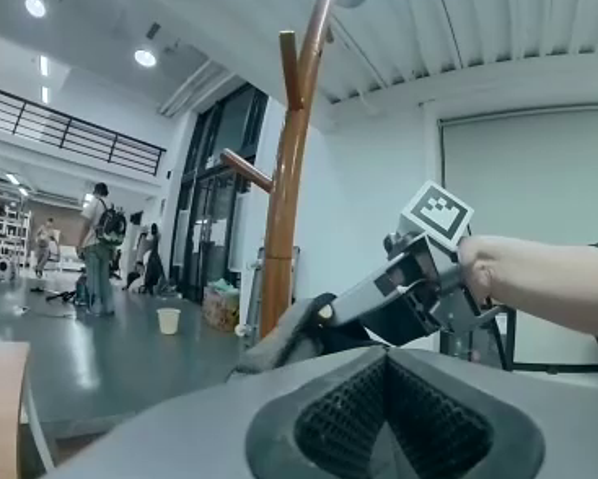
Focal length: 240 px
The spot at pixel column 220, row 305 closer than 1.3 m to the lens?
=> no
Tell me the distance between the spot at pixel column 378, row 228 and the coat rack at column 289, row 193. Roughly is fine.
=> 1.83 m
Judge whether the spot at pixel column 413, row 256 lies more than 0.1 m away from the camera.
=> yes
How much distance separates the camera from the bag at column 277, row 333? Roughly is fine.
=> 0.20 m
